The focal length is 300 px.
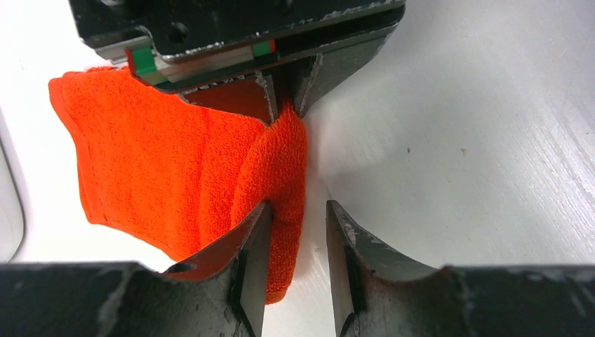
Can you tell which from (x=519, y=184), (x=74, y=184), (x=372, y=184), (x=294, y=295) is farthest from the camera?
(x=74, y=184)

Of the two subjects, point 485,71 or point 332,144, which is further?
point 332,144

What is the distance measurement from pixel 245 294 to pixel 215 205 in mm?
102

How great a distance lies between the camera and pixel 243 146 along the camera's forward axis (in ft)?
0.526

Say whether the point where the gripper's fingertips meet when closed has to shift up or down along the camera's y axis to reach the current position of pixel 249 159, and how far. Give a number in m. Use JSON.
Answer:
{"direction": "up", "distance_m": 0.023}

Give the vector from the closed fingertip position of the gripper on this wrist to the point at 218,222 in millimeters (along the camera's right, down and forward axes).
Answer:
(-45, 11, 21)

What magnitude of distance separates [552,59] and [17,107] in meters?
0.475

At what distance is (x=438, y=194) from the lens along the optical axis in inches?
4.81

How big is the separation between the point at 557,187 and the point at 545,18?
5.6 cm

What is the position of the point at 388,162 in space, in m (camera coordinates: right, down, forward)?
(0.037, -0.003, 0.131)

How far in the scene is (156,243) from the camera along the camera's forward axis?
210mm

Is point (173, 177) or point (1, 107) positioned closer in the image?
point (173, 177)

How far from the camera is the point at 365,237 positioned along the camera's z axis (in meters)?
0.096

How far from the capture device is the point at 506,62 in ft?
0.342

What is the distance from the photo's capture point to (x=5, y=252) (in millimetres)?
384

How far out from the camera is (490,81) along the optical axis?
4.23 inches

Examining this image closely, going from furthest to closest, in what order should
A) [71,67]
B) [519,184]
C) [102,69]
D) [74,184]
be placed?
[74,184] → [71,67] → [102,69] → [519,184]

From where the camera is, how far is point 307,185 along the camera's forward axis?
0.155 metres

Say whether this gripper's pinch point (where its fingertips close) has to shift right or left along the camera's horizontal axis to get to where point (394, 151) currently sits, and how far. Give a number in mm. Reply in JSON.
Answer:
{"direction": "right", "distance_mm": 41}

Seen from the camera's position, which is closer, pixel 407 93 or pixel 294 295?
pixel 407 93

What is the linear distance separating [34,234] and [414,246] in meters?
0.453

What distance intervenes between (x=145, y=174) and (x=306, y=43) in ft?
0.581

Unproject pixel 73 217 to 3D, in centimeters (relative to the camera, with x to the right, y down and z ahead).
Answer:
(-23.2, 4.9, 30.4)

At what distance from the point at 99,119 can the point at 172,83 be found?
195 mm

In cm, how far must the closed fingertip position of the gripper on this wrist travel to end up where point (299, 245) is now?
2.6

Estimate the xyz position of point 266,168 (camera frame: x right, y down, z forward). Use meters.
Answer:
(-0.016, 0.000, 0.139)

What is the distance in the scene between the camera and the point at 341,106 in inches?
5.45
